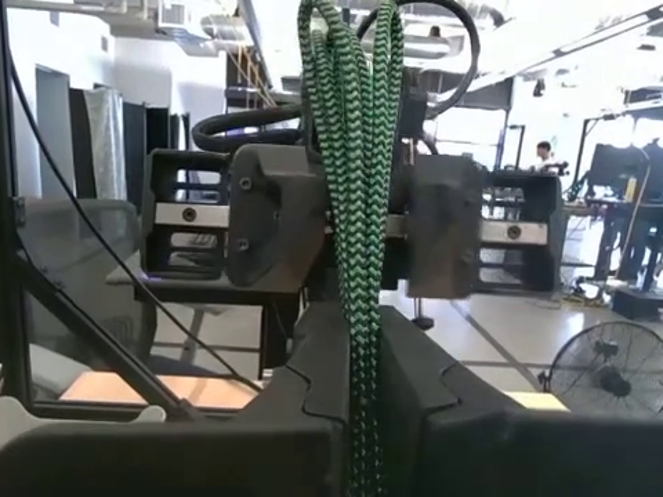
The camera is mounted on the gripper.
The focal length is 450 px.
Is the spot at 225,403 further back in the scene than the spot at 10,222?

Yes.

i need the depth for the spot at 101,351

Approx. 48cm.

Is the distance from the camera to the spot at 137,42 smaller than the distance from the camera to the spot at 551,406?

No.

Would you say the spot at 133,349 or the spot at 97,325 is farther from the camera?

The spot at 133,349.

distance from the spot at 551,406 to the spot at 101,351?

Approx. 64cm.

